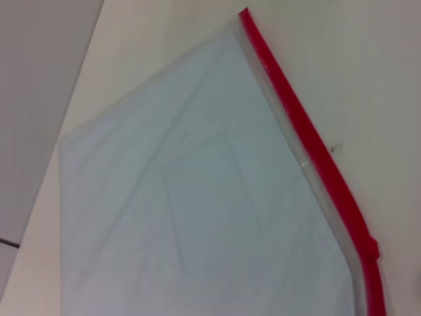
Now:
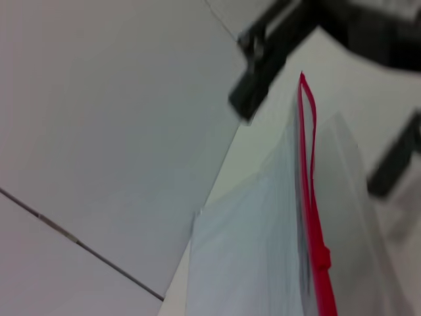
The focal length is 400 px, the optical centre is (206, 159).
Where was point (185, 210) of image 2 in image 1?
[35, 142]
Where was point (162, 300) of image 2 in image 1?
[17, 247]
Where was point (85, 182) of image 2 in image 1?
out of view
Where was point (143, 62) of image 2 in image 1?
out of view
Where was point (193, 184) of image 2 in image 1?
[41, 109]
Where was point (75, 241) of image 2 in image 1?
out of view
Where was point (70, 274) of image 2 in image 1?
out of view
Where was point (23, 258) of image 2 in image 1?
out of view
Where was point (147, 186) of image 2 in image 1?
out of view
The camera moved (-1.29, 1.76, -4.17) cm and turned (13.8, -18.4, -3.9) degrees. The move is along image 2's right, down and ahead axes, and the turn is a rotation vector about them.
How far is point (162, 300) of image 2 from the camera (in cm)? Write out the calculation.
Same point in image 1: (17, 247)
Lens distortion: small
Without the rotation = (17, 247) rotated by (-13.8, 18.4, 3.9) degrees = (141, 333)
Parallax in y = 333 - 300 = 33 px
Pixels from centre = 333 - 159 = 174 px
Depth = (focal length * move down - pixels from centre * move ahead) / parallax = (400 * 1.76 - 174 * (-4.17)) / 33 = (704 - (-725.58)) / 33 = 1429.58 / 33 = 43.3 cm
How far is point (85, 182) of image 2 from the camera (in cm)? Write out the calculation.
Same point in image 1: out of view, so can't triangulate
Depth by eye ~ 40.2 cm
